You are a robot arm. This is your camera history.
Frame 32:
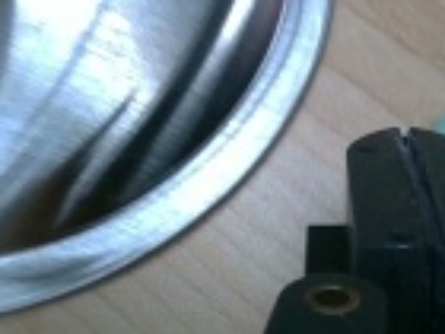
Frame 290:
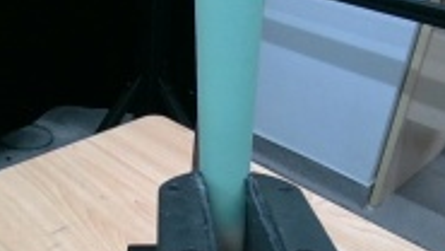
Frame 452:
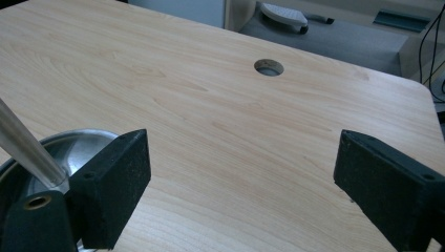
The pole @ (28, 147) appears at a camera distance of 0.168 m.
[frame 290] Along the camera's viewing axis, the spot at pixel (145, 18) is 1.774 m out.
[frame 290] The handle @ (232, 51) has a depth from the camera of 0.086 m.
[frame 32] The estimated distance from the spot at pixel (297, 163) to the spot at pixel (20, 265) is 0.052 m.
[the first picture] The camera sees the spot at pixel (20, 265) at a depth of 0.130 m.
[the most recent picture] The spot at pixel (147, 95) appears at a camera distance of 0.318 m.
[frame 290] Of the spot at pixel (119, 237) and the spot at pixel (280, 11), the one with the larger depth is the spot at pixel (280, 11).
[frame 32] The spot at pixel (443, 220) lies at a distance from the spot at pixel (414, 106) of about 0.060 m.
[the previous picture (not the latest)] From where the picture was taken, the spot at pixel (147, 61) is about 1.810 m away.
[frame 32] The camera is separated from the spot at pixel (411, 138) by 0.109 m.
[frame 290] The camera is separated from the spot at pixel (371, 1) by 1.242 m.
